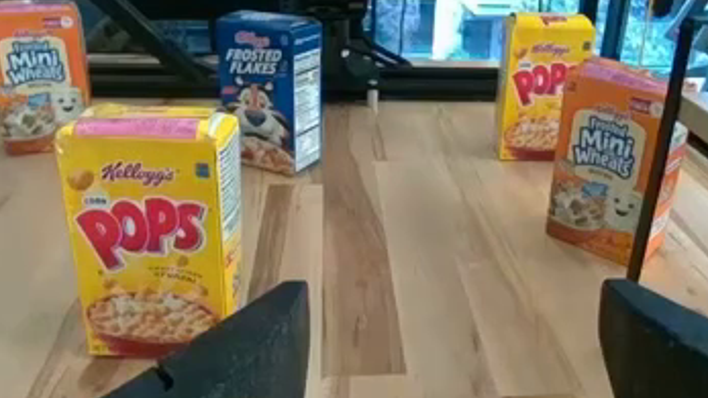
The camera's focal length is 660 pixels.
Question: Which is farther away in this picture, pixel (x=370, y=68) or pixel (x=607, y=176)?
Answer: pixel (x=370, y=68)

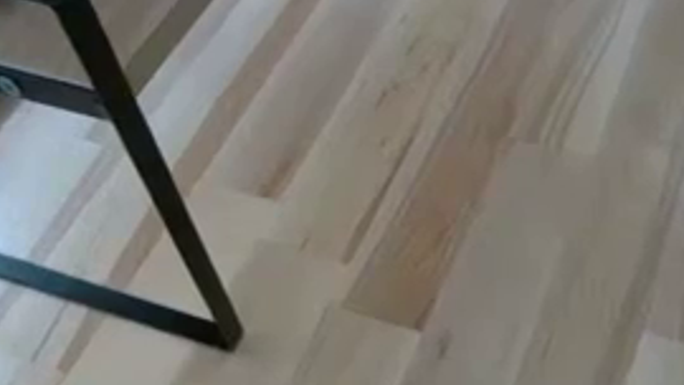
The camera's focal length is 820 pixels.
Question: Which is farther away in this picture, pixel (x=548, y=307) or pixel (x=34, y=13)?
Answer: pixel (x=548, y=307)

